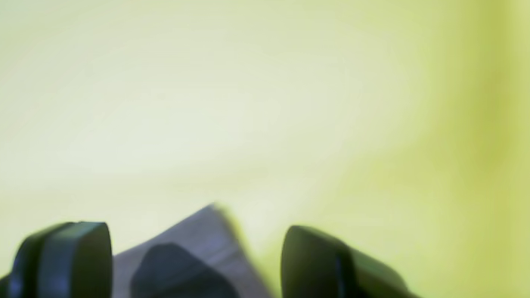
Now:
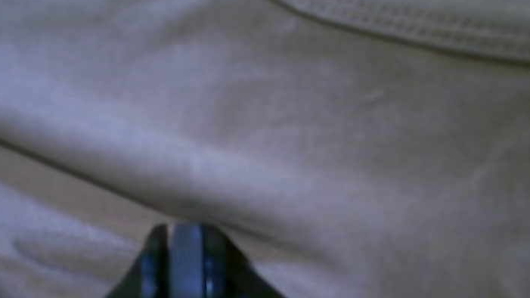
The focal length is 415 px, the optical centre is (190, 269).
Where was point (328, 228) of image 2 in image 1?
out of view
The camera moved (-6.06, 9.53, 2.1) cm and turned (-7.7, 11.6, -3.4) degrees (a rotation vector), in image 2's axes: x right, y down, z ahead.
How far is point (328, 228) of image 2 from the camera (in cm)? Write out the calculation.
Same point in image 1: out of view, so can't triangulate
Depth by eye ≈ 10.5 cm
